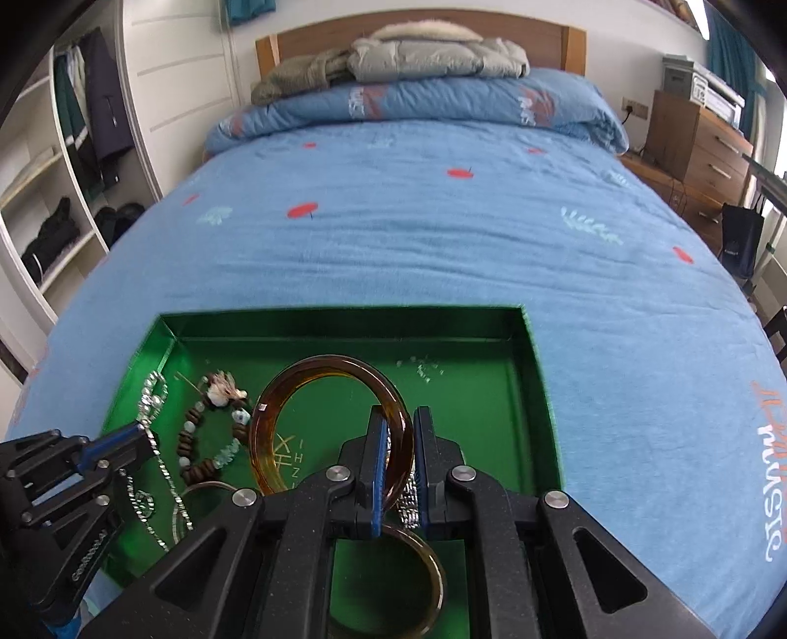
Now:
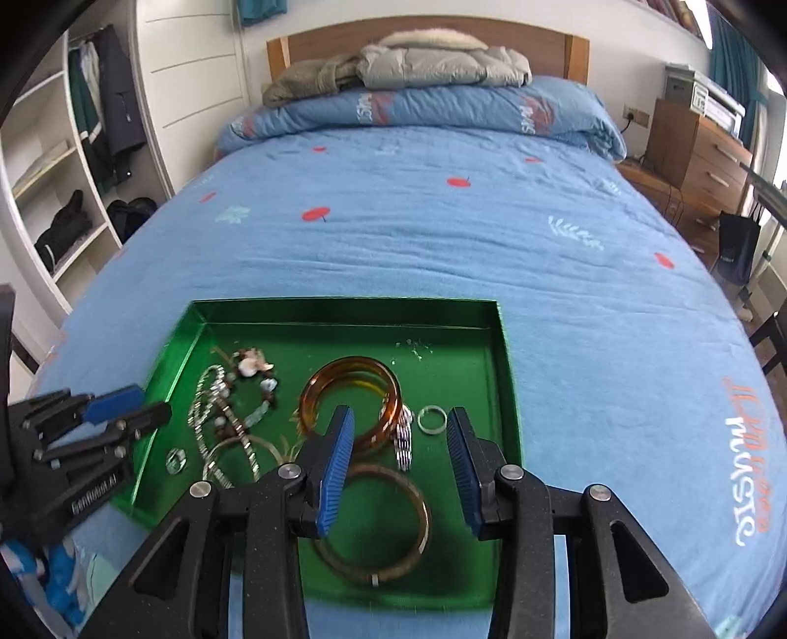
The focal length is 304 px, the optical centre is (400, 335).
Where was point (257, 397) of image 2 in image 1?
[227, 433]
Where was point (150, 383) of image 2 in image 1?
[114, 409]
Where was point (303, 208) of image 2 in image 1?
[290, 204]
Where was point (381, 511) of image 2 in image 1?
[386, 576]
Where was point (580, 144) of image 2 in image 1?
[581, 135]
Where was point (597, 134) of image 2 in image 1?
[599, 126]
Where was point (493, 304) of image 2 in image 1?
[516, 310]
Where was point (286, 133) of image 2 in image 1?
[275, 131]
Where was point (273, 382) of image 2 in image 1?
[246, 414]
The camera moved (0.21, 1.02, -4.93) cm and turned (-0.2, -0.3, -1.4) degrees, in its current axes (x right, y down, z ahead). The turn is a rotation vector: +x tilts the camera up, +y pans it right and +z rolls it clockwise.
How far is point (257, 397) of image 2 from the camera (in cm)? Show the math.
Match in image 1: (227, 433)
Lens distortion: too large to triangulate
Estimated depth ≈ 22.1 cm
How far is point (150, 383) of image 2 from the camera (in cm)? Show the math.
Match in image 1: (114, 409)
Lens distortion: too large to triangulate
Estimated depth ≈ 19.8 cm
